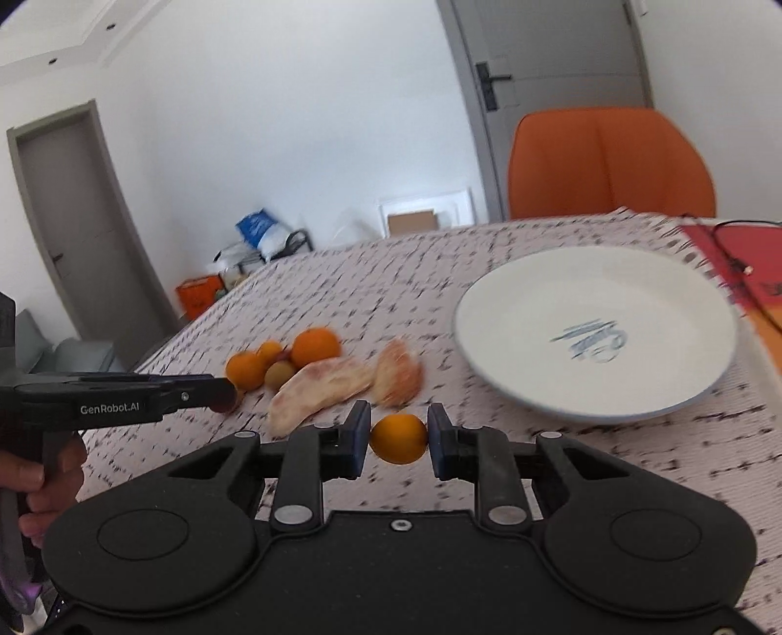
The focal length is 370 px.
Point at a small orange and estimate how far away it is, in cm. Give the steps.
Location: (397, 439)
Edge pixels: (398, 414), (398, 464)
Size in pixels = 464 - 414 = 50 px
Actual size ≈ 1.7 cm
Distance from the camera = focal length · actual size / size in pixels = 370 · 1.7 / 50 = 12.6 cm
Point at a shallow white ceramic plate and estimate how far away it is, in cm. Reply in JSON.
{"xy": [585, 333], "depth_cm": 25.2}
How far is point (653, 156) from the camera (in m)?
0.585
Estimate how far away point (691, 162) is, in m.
0.523
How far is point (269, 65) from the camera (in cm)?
150.2
